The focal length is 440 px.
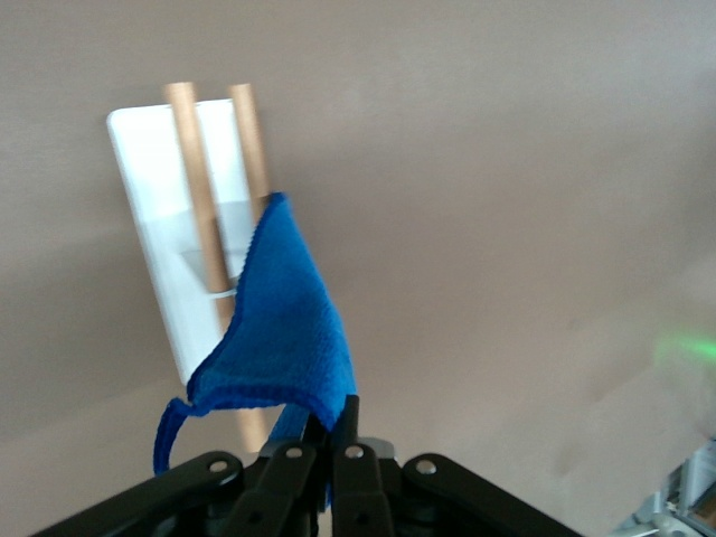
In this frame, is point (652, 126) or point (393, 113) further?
point (652, 126)

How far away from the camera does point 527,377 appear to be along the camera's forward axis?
643 mm

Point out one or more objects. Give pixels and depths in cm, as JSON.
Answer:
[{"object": "rods", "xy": [196, 185], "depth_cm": 24.4}, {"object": "towel", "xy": [285, 337], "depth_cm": 18.0}]

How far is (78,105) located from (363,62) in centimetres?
24.7

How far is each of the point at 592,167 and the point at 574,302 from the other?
0.202m

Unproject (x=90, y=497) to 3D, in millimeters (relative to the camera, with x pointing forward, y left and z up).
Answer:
(374, 236, -195)

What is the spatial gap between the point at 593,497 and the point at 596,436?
136 millimetres

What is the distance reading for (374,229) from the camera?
46.2 cm

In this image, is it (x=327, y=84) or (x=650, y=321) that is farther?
(x=650, y=321)

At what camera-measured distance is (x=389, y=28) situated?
1.395ft

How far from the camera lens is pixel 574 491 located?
77.6cm

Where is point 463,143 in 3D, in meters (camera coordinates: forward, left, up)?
(0.498, -0.118, 0.149)

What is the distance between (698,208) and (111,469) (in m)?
0.987

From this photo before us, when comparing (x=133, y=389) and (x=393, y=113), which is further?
(x=393, y=113)

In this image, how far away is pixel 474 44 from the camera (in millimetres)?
479

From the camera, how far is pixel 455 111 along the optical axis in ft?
1.587

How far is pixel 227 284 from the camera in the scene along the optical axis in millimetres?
274

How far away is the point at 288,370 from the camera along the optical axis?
163 millimetres
